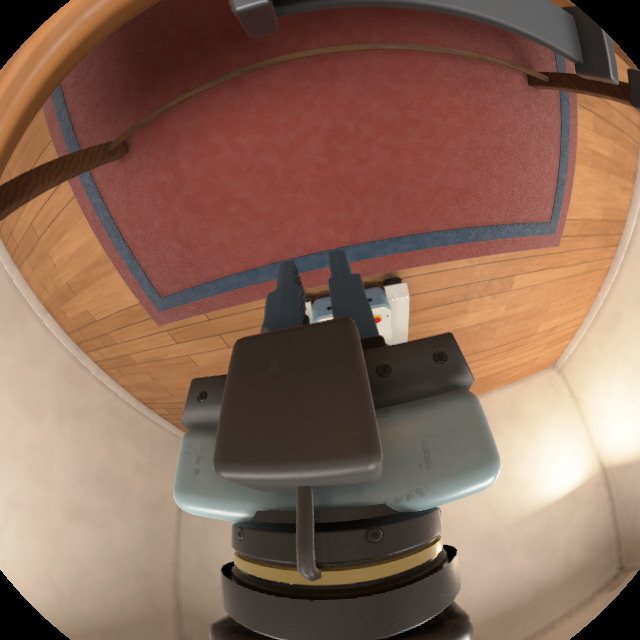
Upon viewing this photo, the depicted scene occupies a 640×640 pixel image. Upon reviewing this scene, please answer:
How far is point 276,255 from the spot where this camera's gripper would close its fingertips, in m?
0.89

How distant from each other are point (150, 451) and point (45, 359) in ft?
4.72

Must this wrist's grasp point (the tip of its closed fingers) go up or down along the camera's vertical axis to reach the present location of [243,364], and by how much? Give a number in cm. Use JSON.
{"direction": "down", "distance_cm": 4.0}

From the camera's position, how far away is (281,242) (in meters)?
0.95

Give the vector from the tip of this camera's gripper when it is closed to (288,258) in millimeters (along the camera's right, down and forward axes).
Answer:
(-130, -229, 847)

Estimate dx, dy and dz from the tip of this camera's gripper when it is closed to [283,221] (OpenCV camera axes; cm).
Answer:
(-13.8, -35.1, 73.0)

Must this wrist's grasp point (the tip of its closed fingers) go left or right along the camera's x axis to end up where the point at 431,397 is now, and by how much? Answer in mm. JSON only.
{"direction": "right", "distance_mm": 33}

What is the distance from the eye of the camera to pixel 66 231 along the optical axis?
73.4 cm

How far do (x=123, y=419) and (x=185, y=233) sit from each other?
2051 mm

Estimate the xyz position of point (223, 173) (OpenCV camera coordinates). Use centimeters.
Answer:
(-34.9, -53.0, 72.7)

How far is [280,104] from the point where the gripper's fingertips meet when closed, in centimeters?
80.6

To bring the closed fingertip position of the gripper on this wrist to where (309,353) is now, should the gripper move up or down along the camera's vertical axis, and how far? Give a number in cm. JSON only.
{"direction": "down", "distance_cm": 3.7}

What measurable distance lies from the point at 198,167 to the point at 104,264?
0.78m

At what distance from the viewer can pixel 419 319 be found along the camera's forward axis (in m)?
1.33

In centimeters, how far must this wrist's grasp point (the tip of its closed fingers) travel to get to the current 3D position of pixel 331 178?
78.6

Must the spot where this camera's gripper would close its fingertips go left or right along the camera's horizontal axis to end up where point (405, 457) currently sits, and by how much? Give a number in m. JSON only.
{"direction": "right", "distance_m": 0.023}

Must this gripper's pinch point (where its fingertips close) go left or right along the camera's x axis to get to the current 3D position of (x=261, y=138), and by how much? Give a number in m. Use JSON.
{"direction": "left", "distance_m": 0.196}

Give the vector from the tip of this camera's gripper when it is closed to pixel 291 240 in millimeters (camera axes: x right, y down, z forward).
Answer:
(-112, -290, 790)

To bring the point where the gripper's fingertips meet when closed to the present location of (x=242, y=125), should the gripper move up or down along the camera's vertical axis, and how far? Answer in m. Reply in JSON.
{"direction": "up", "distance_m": 0.626}

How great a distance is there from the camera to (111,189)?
0.66 meters
